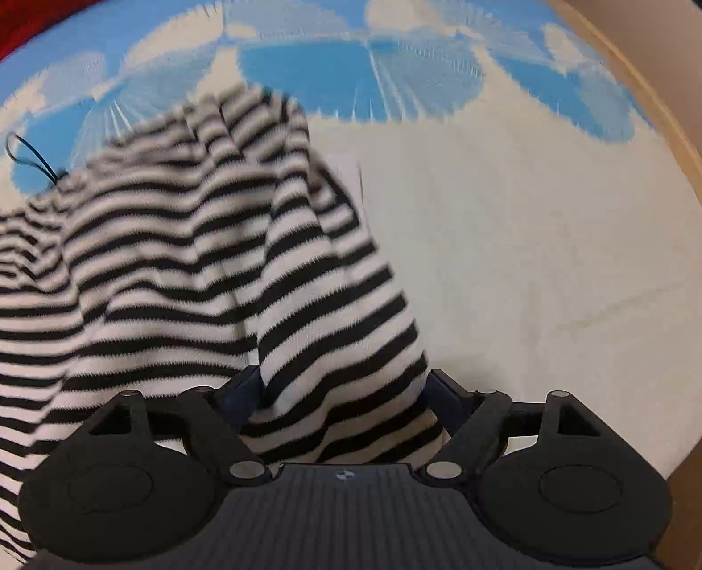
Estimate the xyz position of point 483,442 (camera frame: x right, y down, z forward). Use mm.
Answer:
(30, 35, 65)

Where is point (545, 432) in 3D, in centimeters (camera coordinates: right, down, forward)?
(4.7, 3.5, 6.4)

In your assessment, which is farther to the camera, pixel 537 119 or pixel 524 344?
pixel 537 119

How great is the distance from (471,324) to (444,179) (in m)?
0.107

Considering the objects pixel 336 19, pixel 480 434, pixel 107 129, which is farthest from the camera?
pixel 336 19

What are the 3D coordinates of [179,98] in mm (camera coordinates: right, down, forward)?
(-156, -173, 243)

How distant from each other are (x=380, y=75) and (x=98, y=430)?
1.069ft

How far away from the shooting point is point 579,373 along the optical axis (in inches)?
7.40

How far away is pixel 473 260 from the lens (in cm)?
20.8

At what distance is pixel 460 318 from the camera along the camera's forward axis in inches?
7.61

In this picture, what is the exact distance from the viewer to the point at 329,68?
26.7cm

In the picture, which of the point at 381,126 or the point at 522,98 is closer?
the point at 381,126

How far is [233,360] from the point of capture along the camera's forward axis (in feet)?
0.536

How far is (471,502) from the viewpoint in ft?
0.154

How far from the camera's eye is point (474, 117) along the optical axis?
0.858 ft

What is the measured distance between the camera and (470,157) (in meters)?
0.242

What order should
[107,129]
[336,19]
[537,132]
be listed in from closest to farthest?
[107,129] < [537,132] < [336,19]

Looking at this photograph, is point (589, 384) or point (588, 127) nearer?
point (589, 384)

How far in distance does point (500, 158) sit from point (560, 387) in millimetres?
185

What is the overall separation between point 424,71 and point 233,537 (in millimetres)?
361

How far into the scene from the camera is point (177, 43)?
0.280m

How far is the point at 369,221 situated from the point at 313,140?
0.265 feet

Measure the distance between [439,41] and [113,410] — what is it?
440 millimetres
